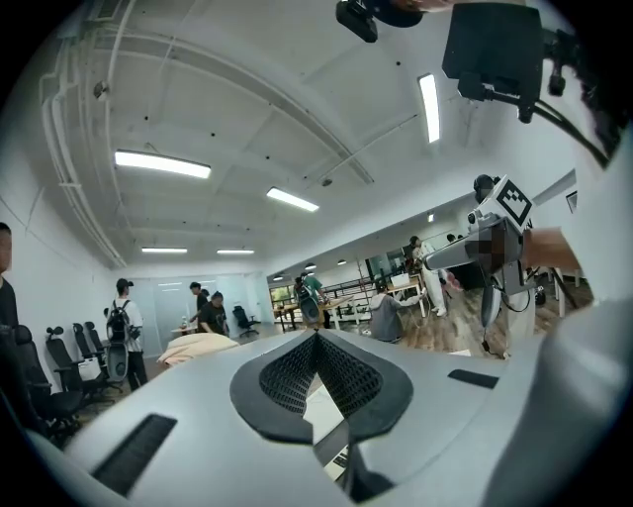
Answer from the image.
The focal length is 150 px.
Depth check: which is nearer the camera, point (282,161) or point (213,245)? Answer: point (282,161)
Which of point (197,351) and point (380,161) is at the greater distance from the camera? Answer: point (380,161)
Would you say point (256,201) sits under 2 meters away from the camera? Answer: no
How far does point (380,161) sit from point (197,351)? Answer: 4.52 meters
